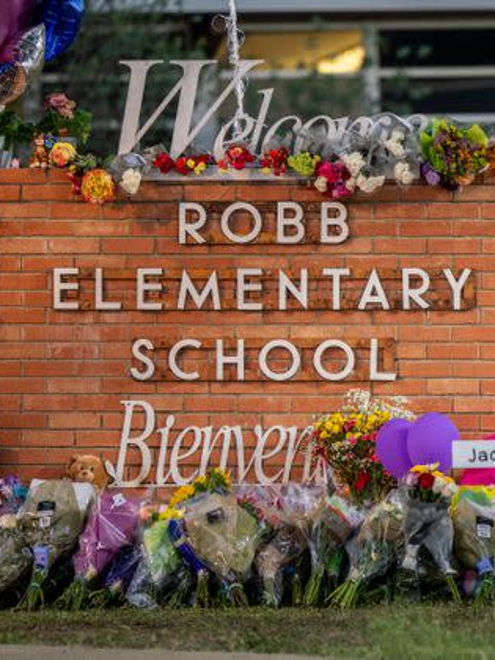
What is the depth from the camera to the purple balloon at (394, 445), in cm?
1790.3
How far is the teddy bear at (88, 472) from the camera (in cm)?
1941.1
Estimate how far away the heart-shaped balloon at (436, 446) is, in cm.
1768.8
